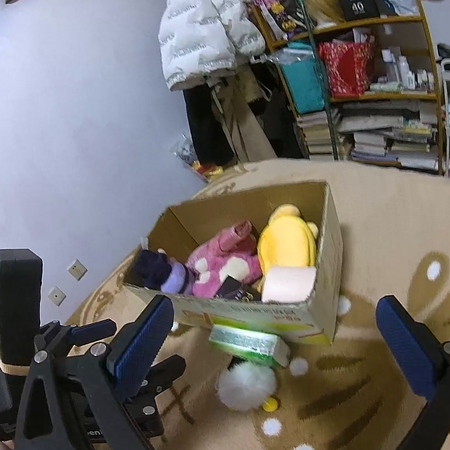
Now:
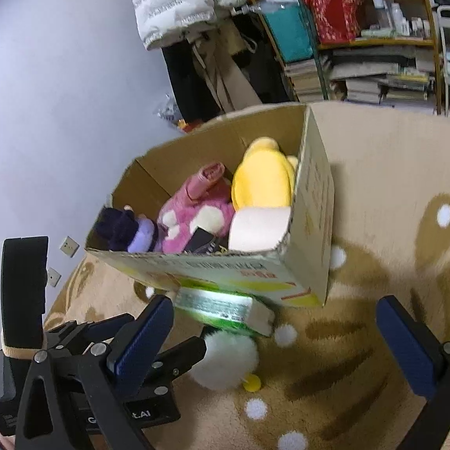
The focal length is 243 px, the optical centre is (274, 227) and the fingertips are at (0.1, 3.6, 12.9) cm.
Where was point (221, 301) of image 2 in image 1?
[250, 337]
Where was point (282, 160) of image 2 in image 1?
[303, 226]
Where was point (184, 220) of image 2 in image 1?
[214, 268]
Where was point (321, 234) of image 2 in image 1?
[333, 288]
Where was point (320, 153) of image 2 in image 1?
[335, 223]
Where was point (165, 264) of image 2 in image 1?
[208, 306]
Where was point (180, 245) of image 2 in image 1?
[211, 289]
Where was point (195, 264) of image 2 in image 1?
[237, 308]
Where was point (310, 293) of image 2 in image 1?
[323, 333]
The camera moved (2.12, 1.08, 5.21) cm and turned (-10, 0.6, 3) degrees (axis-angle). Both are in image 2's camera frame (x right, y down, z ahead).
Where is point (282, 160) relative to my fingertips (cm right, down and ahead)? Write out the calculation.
Match in image 1: (303, 226)
Lens distortion: too large to triangulate
Depth ≈ 20.8 cm
Right of the camera ≈ 0.6 cm
Down from the camera ≈ -5.9 cm
Offset = (right, down, depth) - fingertips = (0.6, -5.9, 20.8) - (0.1, 3.6, 12.9) = (0.5, -9.5, 7.9) cm
Between the fingers? no
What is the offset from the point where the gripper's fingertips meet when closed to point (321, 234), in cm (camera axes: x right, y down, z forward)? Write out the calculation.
Match in image 1: (333, 288)
Lens distortion: too large to triangulate
Depth ≈ 19.0 cm
Right of the camera = (x - centre x) × depth / focal length = (321 - 274) × 19.0 / 243 = 3.7 cm
Down from the camera = (y - centre y) × depth / focal length = (234 - 227) × 19.0 / 243 = 0.5 cm
Offset = (right, down, depth) - fingertips = (3.7, 0.5, 19.0) - (0.1, 3.6, 12.9) = (3.6, -3.1, 6.1) cm
Between the fingers? no
